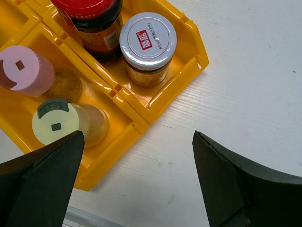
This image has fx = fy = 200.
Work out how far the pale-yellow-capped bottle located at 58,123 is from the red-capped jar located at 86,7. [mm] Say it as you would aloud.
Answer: one hundred ten millimetres
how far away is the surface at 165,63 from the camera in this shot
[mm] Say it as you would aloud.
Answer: two hundred nineteen millimetres
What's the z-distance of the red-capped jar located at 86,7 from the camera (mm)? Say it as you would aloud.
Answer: one hundred seventy-five millimetres
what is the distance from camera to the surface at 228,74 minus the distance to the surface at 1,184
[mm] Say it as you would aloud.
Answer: two hundred forty-seven millimetres
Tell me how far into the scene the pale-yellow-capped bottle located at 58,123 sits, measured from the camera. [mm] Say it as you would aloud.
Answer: one hundred ninety-five millimetres
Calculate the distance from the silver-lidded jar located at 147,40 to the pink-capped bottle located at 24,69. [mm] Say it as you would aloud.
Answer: one hundred twenty-eight millimetres
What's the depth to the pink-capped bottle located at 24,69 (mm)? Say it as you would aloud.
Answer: one hundred ninety-nine millimetres
